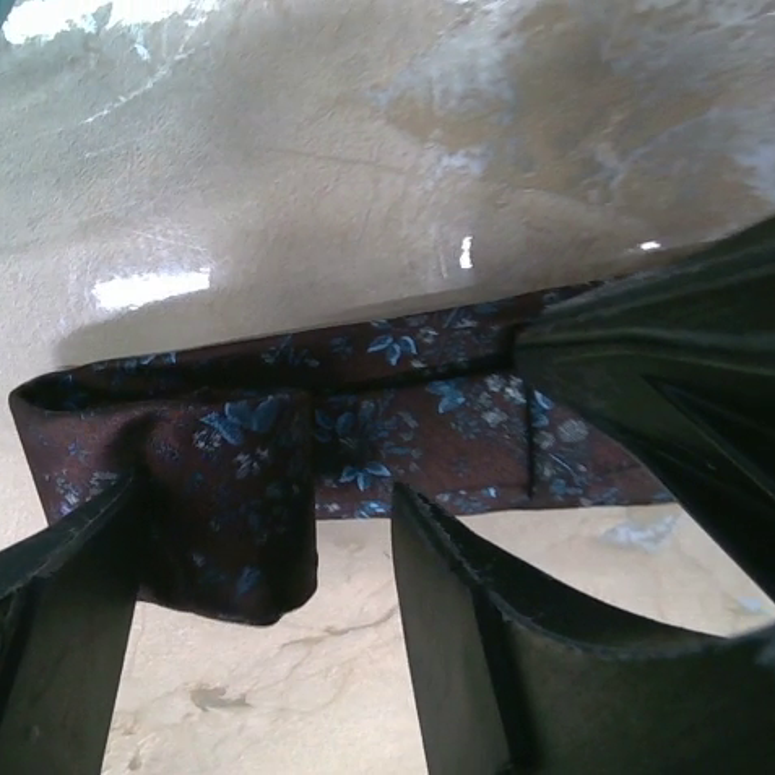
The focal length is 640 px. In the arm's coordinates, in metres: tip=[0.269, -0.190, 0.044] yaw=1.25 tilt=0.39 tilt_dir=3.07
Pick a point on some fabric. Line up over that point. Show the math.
Fabric: pixel (257, 437)
Going straight down, the gripper lands at: (268, 494)
Error right in the picture ≈ -0.001 m
Error up in the picture ≈ 0.021 m
Picture right, in the arm's axes = (cos(yaw), sin(yaw)) = (cos(1.25), sin(1.25)) = (0.315, 0.949)
Picture up, in the arm's axes = (-sin(yaw), cos(yaw)) = (-0.949, 0.315)
Move = error right × picture right + error up × picture up = -0.001 × (0.315, 0.949) + 0.021 × (-0.949, 0.315) = (-0.020, 0.006) m
Goal = tip + move = (0.269, -0.190) + (-0.020, 0.006) = (0.249, -0.184) m
Distance to move = √((-0.020)² + 0.006²) = 0.021 m
Lined up before moving (within 0.02 m)? 0.021 ≥ 0.02, so no
